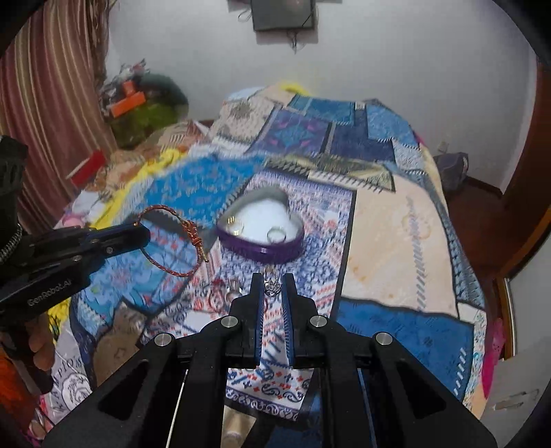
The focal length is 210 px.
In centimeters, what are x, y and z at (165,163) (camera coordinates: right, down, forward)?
(-33.8, -21.4, 62.2)

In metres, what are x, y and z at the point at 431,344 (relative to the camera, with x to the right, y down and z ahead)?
(0.160, 0.114, 0.139)

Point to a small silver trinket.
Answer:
(271, 286)

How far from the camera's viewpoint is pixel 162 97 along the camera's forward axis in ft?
4.338

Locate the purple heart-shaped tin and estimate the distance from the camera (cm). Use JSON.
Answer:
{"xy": [261, 249], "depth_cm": 22.4}

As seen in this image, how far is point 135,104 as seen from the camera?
3.743 ft

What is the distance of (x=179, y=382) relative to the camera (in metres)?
0.058

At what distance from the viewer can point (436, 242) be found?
242mm

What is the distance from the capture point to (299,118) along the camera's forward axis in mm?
628

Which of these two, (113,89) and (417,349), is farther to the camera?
(113,89)

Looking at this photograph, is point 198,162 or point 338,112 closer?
point 198,162

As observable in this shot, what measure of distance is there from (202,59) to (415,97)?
5.115ft

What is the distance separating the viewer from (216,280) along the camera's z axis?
22.4 cm

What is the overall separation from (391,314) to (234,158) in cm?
48.4

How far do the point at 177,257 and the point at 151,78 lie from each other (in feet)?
5.519

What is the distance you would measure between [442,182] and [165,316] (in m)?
1.501

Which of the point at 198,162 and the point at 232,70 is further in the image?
the point at 232,70

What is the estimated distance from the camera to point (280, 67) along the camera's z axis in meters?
1.149

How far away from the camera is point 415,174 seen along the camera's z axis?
0.448 metres
